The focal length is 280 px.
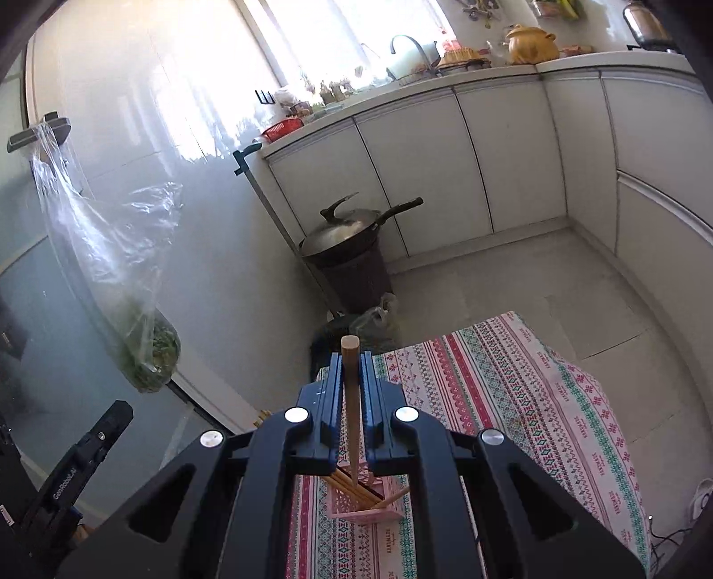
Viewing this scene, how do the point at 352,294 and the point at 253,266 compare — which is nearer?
the point at 253,266

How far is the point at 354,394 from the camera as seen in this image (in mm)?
114

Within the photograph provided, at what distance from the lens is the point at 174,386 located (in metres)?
0.364

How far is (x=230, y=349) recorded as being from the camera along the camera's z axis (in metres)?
0.640

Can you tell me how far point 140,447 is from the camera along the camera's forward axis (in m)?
0.267

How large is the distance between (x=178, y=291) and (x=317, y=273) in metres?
0.562

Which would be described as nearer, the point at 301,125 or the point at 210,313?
the point at 210,313

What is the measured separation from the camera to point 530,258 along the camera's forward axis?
983mm

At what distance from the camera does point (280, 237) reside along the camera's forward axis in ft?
3.344

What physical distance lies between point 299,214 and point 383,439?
46.06 inches

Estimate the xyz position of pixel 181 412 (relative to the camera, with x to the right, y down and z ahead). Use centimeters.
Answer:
(-28.9, 19.9, 37.0)

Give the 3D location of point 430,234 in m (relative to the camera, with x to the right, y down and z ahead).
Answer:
(0.338, -0.263, 1.135)

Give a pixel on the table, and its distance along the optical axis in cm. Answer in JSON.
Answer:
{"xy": [513, 392], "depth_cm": 36.8}

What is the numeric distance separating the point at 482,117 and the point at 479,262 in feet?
2.042

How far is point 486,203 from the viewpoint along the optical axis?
1.007 meters

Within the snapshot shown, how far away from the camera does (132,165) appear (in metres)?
0.417

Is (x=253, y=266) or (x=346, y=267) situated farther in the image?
(x=346, y=267)

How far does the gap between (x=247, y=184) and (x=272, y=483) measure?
1.011 metres
